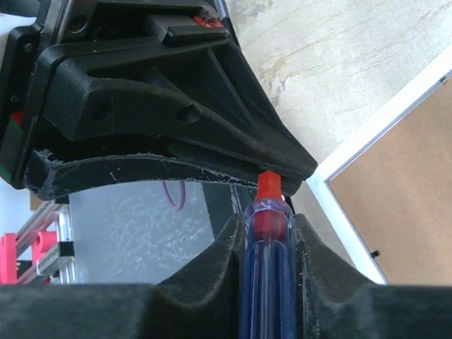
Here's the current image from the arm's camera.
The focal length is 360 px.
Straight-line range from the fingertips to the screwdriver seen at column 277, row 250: 0.04 metres.
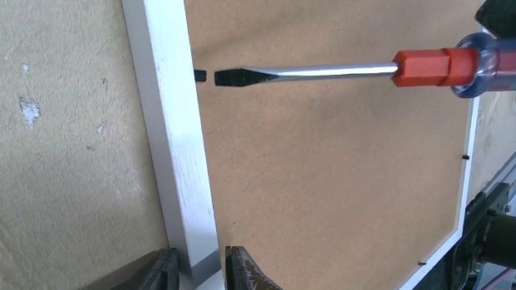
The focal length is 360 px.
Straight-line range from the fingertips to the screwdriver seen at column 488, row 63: 0.12 metres.
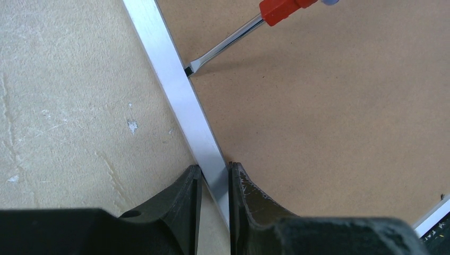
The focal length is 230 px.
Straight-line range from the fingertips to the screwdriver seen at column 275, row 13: 0.10 metres.
